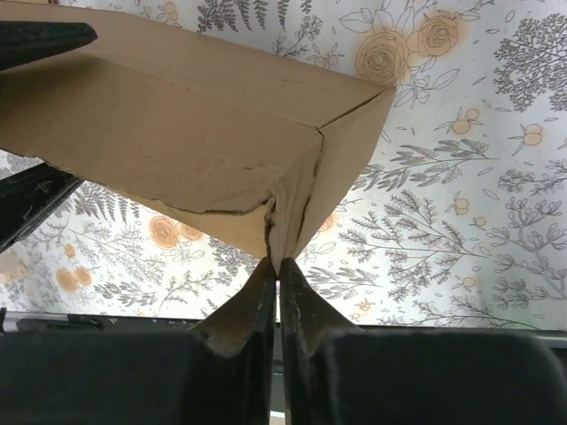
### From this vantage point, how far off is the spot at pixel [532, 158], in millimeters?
274 mm

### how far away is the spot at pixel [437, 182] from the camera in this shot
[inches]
12.0 in

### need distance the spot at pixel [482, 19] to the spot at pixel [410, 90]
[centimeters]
6.3 cm

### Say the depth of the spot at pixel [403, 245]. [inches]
13.1 in

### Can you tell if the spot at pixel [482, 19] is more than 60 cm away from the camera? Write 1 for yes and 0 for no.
0

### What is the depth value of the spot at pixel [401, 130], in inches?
11.9 in

